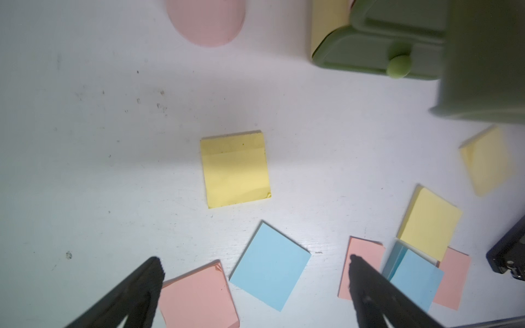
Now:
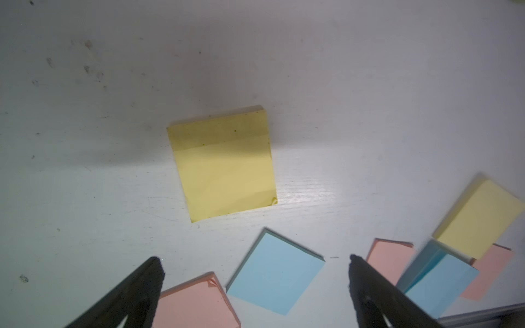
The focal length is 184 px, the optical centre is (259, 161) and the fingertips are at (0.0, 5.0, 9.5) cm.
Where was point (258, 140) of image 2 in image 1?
[258, 151]
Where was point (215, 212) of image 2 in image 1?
[226, 202]
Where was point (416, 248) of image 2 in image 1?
[385, 247]
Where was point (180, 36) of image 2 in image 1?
[215, 89]
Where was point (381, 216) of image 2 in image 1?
[351, 215]
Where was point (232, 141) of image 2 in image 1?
[241, 150]
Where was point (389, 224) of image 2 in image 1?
[359, 224]
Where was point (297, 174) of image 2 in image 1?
[285, 178]
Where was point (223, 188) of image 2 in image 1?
[233, 184]
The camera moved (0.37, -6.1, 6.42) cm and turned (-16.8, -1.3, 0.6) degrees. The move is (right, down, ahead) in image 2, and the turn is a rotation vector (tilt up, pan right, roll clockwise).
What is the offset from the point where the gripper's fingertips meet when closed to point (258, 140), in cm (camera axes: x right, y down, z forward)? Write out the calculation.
In image 1: (258, 151)
Lens distortion: small
With the camera's turn undone = (258, 151) rotated by (16.8, 1.3, -0.6) degrees = (262, 94)
Disparity in y = 94 - 140 = -46 px
Pixels from centre = 94 - 161 = -67 px
Depth = (focal length * move down - pixels from centre * move ahead) / disparity = (184 * (-6.1) - (-67) * 6.42) / (-46) = (-1122.4 - (-430.14)) / (-46) = -692.26 / (-46) = 15.0 cm
Right of the camera = (x - centre x) * depth / focal length = (258 - 259) * 15.0 / 184 = -0.1 cm
Down from the camera = (y - centre y) * depth / focal length = (140 - 161) * 15.0 / 184 = -1.7 cm
From the fingertips = (right, down, depth) - fingertips = (-0.1, -1.7, 15.0) - (0.0, 5.0, 9.5) = (-0.1, -6.7, 5.5) cm
Between the fingers? no
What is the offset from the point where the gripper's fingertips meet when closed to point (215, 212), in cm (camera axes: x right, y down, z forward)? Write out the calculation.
In image 1: (226, 202)
Lens distortion: small
With the camera's turn undone = (226, 202) rotated by (16.8, 1.3, -0.6) degrees = (231, 148)
Disparity in y = 148 - 212 = -64 px
Pixels from centre = 148 - 161 = -13 px
Depth = (focal length * move down - pixels from centre * move ahead) / disparity = (184 * (-6.1) - (-13) * 6.42) / (-64) = (-1122.4 - (-83.46)) / (-64) = -1038.94 / (-64) = 16.2 cm
Right of the camera: about -3.9 cm
Down from the camera: about 4.1 cm
From the fingertips = (right, down, depth) - fingertips = (-3.9, 4.1, 16.2) - (0.0, 5.0, 9.5) = (-3.9, -0.9, 6.7) cm
Between the fingers? no
